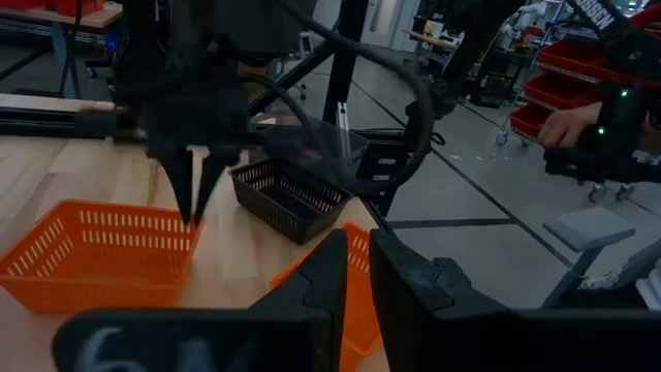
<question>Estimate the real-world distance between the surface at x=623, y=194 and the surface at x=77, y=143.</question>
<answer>429 cm</answer>
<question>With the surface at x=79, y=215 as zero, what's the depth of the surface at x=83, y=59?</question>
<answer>260 cm</answer>
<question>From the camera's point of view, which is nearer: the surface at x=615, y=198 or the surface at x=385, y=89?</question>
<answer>The surface at x=615, y=198</answer>
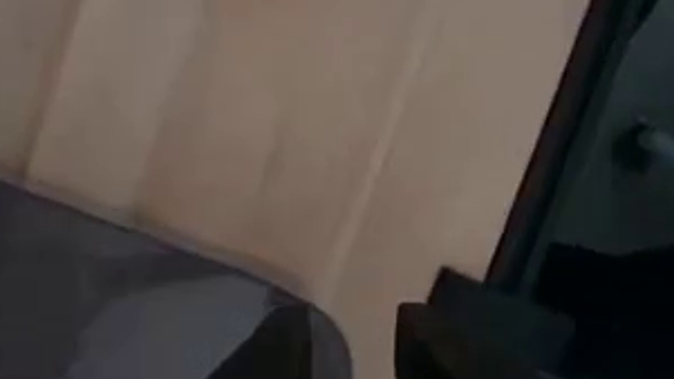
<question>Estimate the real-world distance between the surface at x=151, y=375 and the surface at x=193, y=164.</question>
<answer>10 cm</answer>
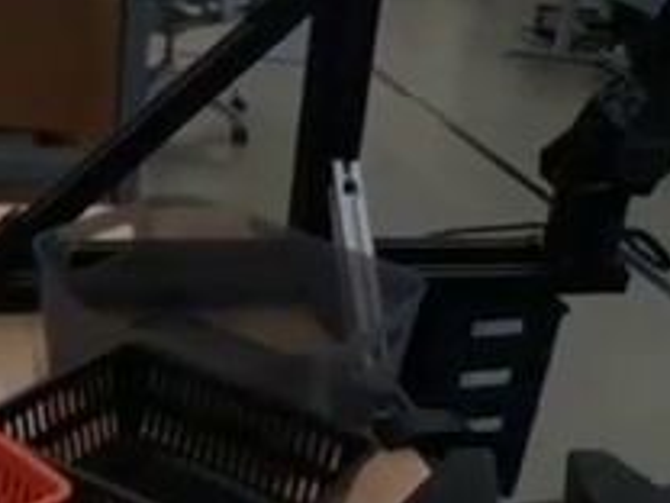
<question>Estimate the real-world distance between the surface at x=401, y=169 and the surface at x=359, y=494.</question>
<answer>319 cm</answer>
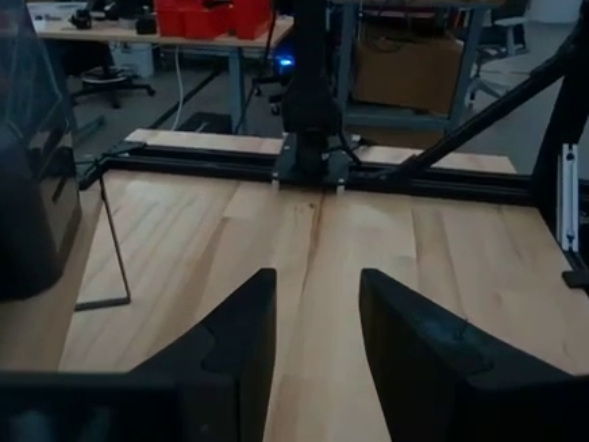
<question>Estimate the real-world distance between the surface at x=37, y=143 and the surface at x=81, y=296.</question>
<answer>27 cm</answer>
